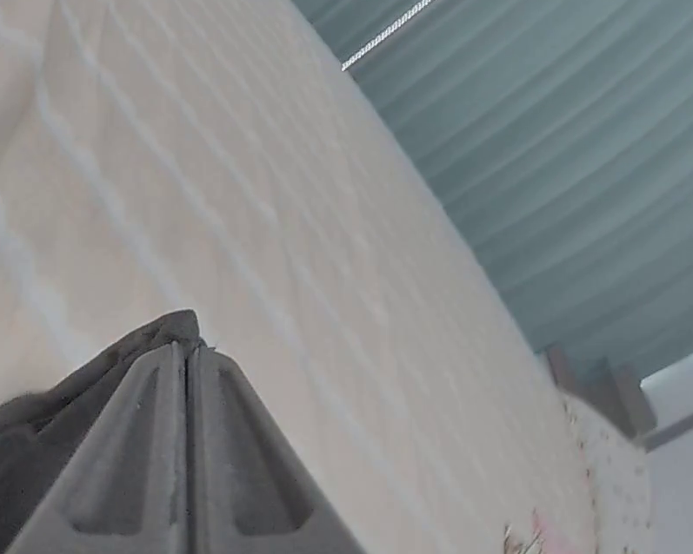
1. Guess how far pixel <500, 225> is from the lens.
~1.638 metres
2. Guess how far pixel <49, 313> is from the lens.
~0.184 metres
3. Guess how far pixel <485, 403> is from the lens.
~0.747 metres
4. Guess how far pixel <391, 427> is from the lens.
~0.439 metres
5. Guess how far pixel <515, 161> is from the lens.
~1.523 metres
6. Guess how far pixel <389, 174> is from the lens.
~0.911 metres
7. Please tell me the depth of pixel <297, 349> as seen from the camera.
~0.358 metres
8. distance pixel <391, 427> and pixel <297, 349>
~0.140 metres
